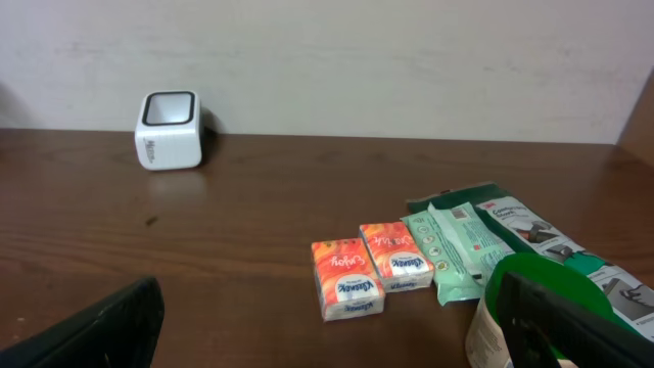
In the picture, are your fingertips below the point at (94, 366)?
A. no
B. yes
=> A.
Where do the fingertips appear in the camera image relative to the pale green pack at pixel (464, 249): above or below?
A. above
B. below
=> B.
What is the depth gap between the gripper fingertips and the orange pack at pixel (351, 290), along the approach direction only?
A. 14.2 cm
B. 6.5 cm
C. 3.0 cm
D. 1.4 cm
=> A.
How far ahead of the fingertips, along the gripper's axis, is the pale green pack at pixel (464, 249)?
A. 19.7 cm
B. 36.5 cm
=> A.
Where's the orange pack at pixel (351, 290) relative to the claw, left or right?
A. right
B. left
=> A.
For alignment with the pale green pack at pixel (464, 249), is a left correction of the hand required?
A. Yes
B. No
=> B.
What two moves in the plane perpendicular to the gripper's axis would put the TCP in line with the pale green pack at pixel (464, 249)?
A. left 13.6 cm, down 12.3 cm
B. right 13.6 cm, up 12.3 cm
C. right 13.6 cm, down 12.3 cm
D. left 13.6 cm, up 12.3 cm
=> C.
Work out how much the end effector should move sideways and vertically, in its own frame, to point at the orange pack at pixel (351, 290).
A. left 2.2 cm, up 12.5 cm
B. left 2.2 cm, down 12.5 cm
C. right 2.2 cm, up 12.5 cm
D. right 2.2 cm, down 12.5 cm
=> D.
